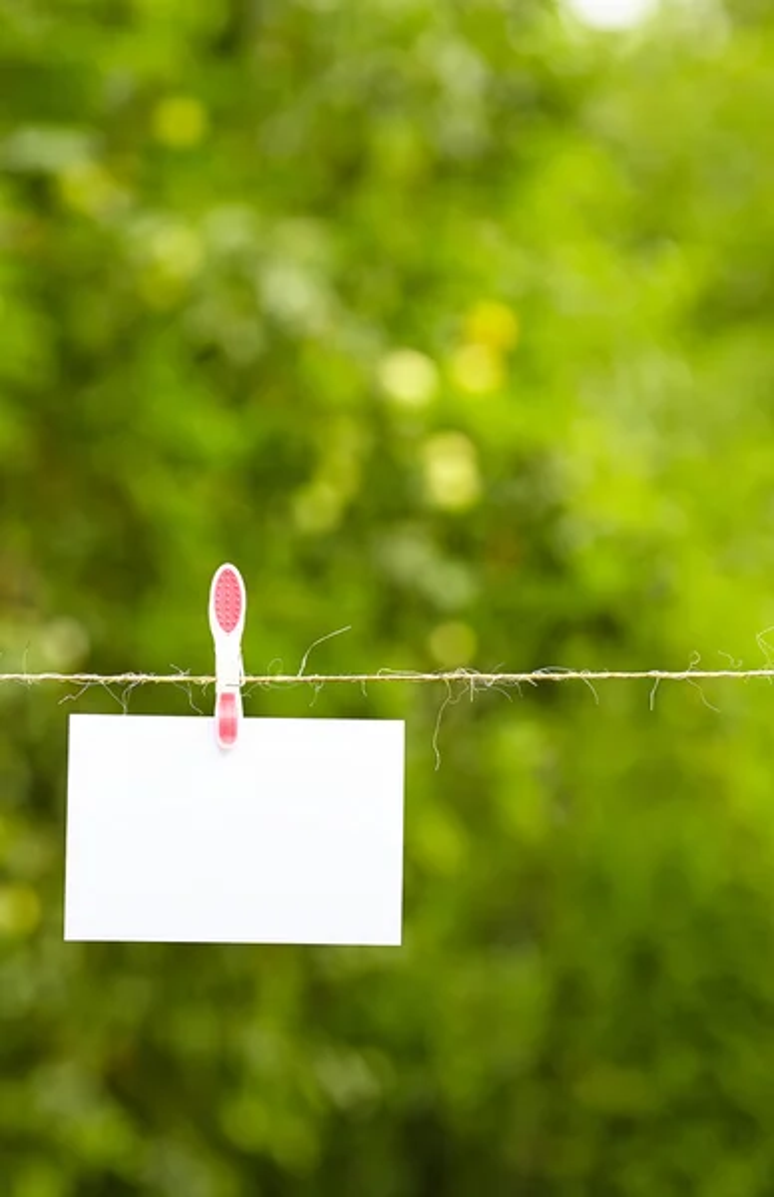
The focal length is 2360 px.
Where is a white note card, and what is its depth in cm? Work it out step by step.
Position in the image: (236, 830)
Edge pixels: (68, 826), (399, 834)
Size in pixels = sqrt((399 - 68)^2 + (834 - 826)^2) = 331 px
Actual size ≈ 14.7 cm
Depth = focal length * actual size / size in pixels = 2360 * 14.7 / 331 = 104.8 cm
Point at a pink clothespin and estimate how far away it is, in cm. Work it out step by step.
Position in the image: (228, 649)
Edge pixels: (228, 565), (228, 747)
Size in pixels = 747 - 565 = 182 px
Actual size ≈ 7.9 cm
Depth = focal length * actual size / size in pixels = 2360 * 7.9 / 182 = 102.4 cm
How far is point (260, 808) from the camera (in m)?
1.046
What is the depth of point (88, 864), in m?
1.041
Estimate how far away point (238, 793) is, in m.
1.042
